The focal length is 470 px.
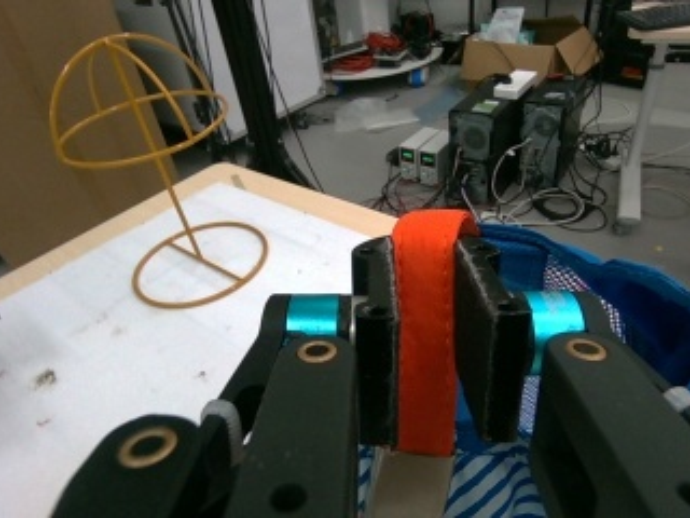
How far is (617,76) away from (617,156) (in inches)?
34.49

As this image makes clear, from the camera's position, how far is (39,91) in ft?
5.36

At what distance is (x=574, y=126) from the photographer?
170.7cm

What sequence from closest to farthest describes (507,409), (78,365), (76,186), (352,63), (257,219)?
(507,409)
(78,365)
(257,219)
(76,186)
(352,63)

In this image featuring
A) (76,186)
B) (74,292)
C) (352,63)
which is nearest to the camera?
(74,292)

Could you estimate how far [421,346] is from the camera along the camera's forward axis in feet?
0.35

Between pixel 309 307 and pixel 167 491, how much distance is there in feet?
0.14

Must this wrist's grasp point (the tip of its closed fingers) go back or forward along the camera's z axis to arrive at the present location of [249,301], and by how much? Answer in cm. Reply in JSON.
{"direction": "forward", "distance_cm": 39.4}

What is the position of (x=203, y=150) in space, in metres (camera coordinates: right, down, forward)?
(-0.716, -0.556, 2.433)

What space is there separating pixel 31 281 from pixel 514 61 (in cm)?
229.5

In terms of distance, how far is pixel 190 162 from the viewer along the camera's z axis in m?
2.34

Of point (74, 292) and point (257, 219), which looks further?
point (257, 219)

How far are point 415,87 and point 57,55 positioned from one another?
6.198ft

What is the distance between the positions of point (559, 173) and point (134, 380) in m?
1.70

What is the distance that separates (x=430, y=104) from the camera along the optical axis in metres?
2.59

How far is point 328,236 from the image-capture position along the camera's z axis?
58.1cm

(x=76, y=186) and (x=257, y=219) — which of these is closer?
(x=257, y=219)

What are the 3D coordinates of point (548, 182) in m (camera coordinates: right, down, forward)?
(0.760, -0.285, 1.701)

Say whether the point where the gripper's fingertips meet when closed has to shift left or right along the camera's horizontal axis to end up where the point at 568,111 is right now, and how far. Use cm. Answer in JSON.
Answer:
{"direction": "right", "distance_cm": 75.5}

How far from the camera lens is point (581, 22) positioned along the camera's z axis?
237.6cm

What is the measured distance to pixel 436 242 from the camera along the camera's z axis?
111 mm

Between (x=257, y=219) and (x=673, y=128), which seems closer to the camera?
(x=257, y=219)

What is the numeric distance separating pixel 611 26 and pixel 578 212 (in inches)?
52.36

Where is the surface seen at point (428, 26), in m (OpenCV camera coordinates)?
(0.531, -1.478, 2.947)

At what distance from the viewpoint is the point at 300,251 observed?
565 millimetres

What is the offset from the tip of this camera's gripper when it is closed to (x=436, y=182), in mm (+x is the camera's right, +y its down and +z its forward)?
(351, -311, 1736)

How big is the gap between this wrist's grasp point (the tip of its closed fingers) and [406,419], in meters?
0.03
